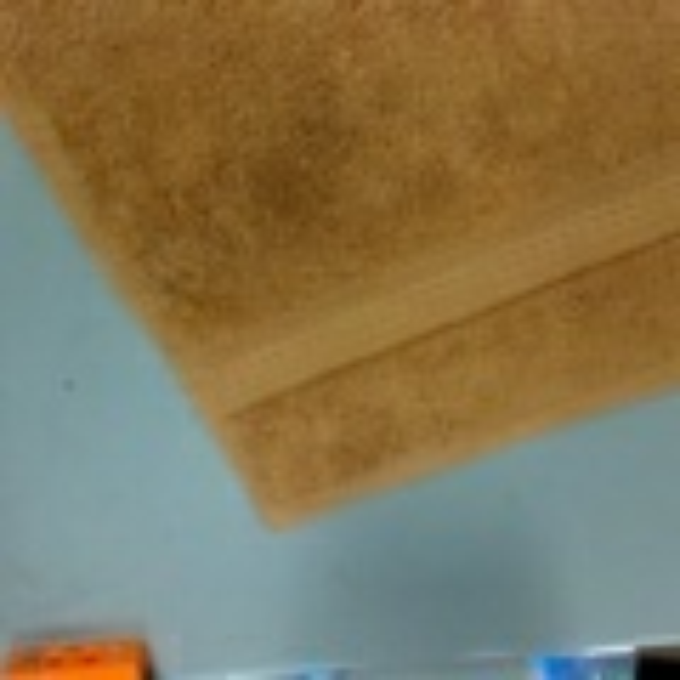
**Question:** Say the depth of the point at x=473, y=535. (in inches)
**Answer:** 13.9 in, roughly.

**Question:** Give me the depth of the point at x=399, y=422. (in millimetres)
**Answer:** Depth: 324 mm.

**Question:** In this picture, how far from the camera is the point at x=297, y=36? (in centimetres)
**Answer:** The depth is 25.9 cm.

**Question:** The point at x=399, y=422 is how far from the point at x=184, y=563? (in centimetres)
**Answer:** Somewhere around 11.1 cm.

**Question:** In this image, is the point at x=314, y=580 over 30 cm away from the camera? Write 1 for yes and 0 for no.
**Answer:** 1

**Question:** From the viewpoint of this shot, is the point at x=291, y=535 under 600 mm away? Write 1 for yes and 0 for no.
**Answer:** 1

